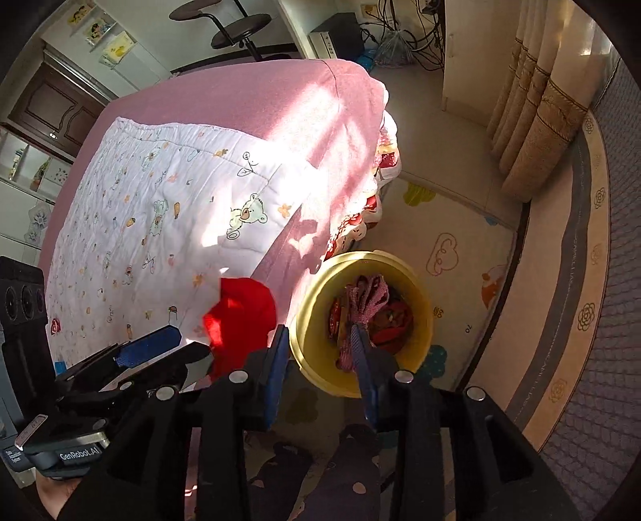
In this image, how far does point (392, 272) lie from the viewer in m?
0.520

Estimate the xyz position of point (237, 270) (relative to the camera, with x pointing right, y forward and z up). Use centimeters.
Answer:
(-9.3, 26.8, -0.2)

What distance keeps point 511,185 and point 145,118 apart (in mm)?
1095

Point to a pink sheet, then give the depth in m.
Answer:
(260, 99), 0.300 m

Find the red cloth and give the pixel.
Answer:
(240, 316)

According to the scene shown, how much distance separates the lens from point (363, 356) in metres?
0.095

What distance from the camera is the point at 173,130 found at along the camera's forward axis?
35.0 cm

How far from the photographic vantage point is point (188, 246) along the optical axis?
26.3 cm

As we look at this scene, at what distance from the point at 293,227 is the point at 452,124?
2.887 feet

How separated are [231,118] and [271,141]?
0.337 feet

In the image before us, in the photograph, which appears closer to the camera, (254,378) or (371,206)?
(254,378)

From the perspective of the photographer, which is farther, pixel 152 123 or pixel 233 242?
pixel 152 123

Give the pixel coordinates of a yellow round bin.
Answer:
(420, 321)

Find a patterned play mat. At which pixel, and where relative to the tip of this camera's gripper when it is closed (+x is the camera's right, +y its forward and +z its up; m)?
[460,239], offset (0.437, 0.540, 0.128)

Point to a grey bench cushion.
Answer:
[617,281]

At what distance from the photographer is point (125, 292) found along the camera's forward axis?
1.040ft

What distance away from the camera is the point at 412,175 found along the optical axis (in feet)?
2.480

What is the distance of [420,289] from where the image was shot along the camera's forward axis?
1.395 ft

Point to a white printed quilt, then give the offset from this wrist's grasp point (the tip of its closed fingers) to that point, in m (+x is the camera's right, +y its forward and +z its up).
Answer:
(159, 193), offset (-0.244, 0.176, 0.152)

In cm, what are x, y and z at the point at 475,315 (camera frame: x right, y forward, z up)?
(46.3, 61.3, -13.6)

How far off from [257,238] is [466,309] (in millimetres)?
634

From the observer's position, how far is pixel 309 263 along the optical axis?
0.403 m

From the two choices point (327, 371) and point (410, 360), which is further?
point (327, 371)
